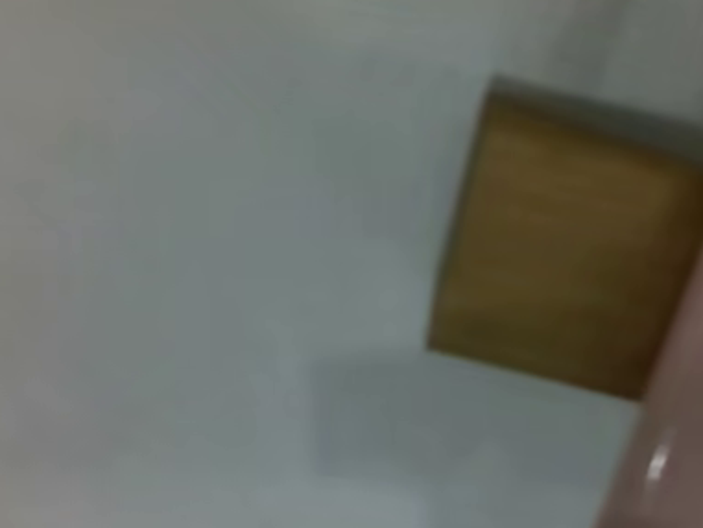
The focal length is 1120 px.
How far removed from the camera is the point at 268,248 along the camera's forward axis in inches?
6.81

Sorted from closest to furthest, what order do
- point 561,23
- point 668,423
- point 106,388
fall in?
point 668,423 → point 561,23 → point 106,388

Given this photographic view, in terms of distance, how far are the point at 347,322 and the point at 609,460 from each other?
0.154ft

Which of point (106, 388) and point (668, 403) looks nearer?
point (668, 403)

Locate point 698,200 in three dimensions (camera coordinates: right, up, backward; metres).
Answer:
(0.042, 0.008, -0.136)

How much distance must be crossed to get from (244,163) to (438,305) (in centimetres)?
4.4

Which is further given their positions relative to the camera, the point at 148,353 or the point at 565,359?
the point at 148,353

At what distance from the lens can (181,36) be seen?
0.17 m

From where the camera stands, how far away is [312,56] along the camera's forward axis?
0.17 m

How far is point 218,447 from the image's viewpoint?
0.18m

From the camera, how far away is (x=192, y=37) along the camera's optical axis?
167 mm

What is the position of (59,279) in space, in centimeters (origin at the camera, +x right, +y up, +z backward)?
(-4.5, -0.3, -17.8)

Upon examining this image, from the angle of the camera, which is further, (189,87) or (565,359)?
(189,87)

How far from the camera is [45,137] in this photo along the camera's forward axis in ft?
0.57

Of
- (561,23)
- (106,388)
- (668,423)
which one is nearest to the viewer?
(668,423)

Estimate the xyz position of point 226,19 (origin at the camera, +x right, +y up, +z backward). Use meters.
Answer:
(-0.018, 0.035, -0.166)

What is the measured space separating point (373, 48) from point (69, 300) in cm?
6.1

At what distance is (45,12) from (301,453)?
7.7 cm

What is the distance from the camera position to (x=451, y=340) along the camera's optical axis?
0.470 ft

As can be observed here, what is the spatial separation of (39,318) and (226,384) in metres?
0.03

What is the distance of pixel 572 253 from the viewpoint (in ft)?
0.46

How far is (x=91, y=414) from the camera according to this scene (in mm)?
183
